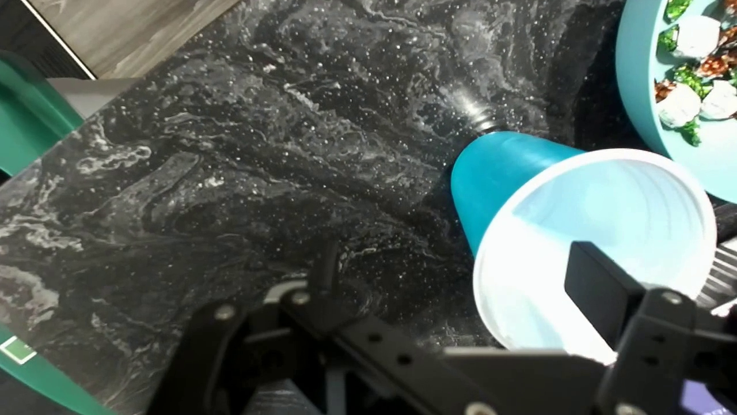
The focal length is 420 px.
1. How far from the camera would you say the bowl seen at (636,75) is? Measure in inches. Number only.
8.2
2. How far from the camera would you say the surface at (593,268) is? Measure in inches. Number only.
5.5
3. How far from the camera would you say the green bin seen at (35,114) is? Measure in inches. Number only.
17.7
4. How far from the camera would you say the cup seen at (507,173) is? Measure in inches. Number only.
7.6
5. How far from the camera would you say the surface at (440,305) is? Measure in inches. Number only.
12.5
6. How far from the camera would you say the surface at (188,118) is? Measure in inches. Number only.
9.8
